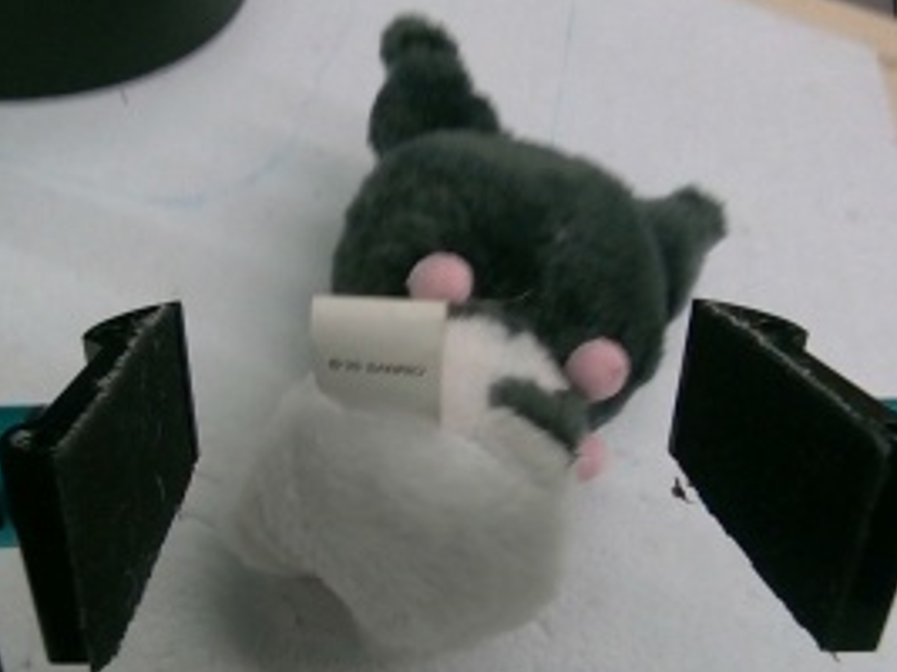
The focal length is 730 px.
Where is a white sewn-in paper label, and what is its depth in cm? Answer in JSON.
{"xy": [377, 334], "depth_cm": 9.4}
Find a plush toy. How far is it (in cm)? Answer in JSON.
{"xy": [404, 505], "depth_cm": 9.8}
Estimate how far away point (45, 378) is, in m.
0.150
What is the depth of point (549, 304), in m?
0.123
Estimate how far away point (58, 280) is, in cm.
16.3
